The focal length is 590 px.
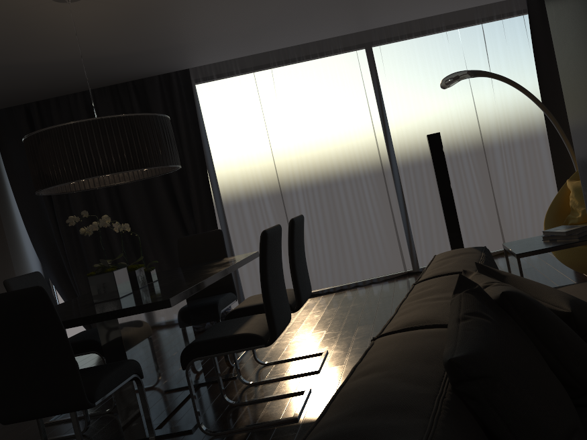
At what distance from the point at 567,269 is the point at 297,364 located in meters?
2.45

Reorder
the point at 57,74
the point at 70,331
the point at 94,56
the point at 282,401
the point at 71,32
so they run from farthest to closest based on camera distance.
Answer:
the point at 70,331 → the point at 57,74 → the point at 94,56 → the point at 71,32 → the point at 282,401

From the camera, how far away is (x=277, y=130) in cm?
625

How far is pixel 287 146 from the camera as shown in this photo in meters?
6.17

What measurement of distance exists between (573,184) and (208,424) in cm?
321

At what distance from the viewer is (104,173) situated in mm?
3265

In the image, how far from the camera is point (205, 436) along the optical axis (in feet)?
10.2

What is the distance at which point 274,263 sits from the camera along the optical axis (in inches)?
122

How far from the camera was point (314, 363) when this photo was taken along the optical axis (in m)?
3.89

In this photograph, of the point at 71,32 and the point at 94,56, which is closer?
the point at 71,32

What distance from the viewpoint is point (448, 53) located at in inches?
236

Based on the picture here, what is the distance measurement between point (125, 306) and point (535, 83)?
4.81 meters

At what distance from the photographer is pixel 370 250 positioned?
20.3 ft

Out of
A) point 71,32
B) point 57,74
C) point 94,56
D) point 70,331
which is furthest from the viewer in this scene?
point 70,331

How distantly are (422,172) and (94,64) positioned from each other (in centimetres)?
322

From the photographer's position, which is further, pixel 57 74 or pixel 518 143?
pixel 518 143

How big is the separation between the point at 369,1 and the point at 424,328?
12.3 feet

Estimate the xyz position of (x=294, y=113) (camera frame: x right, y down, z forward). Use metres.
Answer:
(0.02, -1.12, 6.22)

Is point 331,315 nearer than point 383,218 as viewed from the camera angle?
Yes

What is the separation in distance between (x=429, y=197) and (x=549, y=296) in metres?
4.41

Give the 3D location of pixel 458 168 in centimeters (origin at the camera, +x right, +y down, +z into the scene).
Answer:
(173, -55, 605)

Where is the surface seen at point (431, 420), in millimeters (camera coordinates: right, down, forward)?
(246, 358, 1039)

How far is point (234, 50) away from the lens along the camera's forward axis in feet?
18.0
